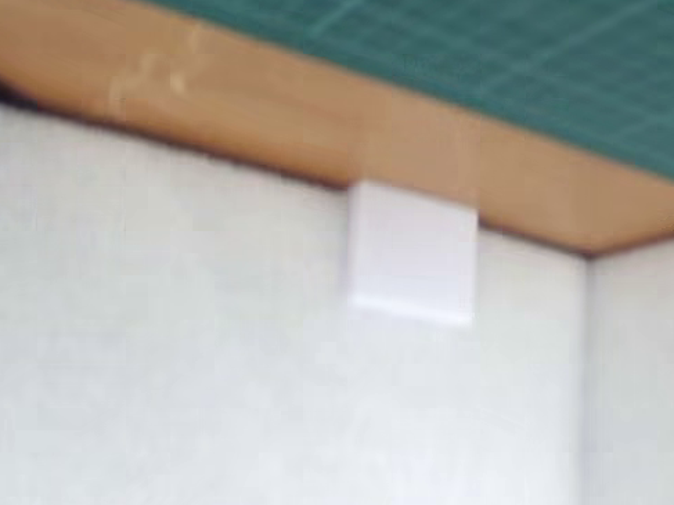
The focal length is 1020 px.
(1) Quick one: depth of the spot at pixel <588, 251>? [inches] Round it.
Solution: 24
(2) Give me the range from the camera to the spot at pixel <126, 314>. [inches] Round it.
Solution: 18
(3) Estimate how far the spot at pixel <588, 251> lies from the spot at pixel <126, 314> in the physical scene. [inches] Round it.
Solution: 11
